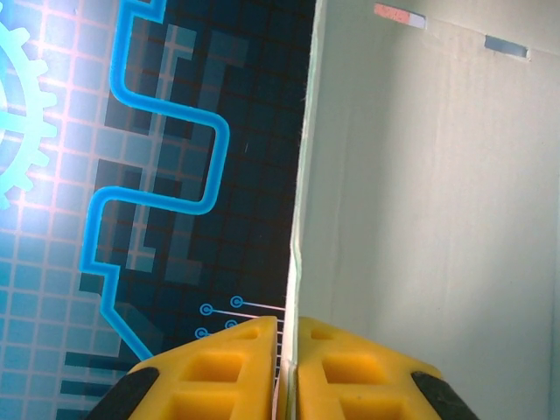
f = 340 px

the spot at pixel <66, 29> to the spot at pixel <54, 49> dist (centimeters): 2.6
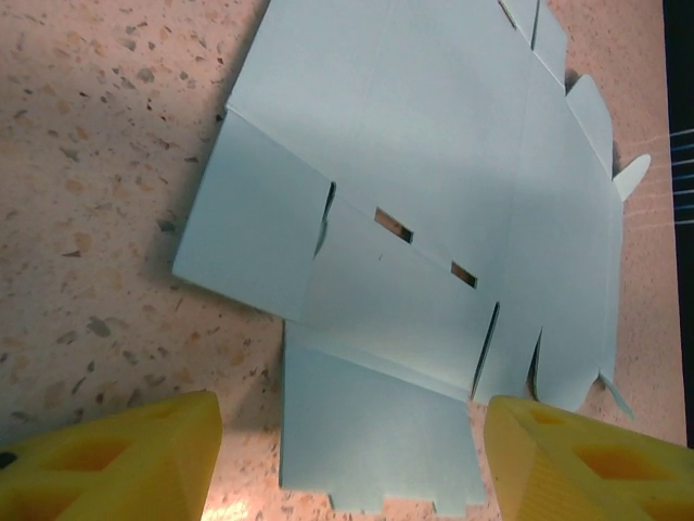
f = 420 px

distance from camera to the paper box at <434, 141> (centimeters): 16.9
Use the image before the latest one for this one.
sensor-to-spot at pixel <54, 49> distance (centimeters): 38.7
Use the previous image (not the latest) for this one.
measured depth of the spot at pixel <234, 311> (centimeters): 48.0
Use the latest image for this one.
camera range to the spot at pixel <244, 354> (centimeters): 11.1
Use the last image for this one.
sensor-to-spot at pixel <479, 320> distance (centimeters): 18.5
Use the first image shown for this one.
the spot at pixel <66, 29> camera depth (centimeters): 38.5
